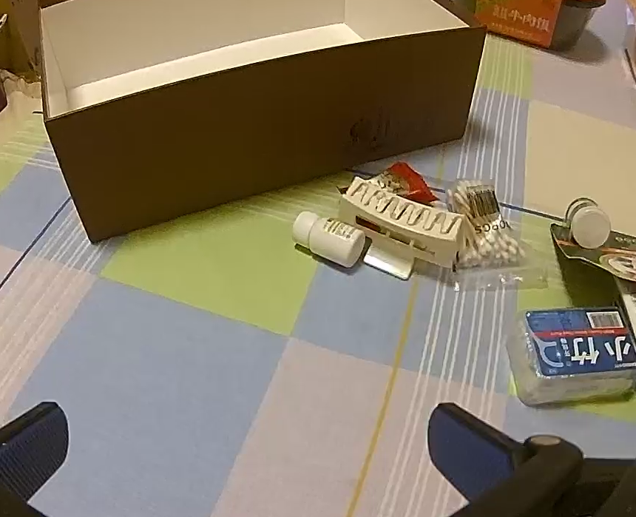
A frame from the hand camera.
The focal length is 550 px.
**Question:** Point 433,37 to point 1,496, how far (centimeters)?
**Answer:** Around 40.3cm.

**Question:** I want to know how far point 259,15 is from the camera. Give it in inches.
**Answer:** Close to 22.7in.

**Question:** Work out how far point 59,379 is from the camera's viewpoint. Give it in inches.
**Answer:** The camera is 12.5in from point 59,379.

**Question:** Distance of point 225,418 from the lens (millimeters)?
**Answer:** Somewhere near 311mm.

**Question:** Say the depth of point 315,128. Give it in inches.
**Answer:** Roughly 16.2in.

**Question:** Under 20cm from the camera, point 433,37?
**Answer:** No.

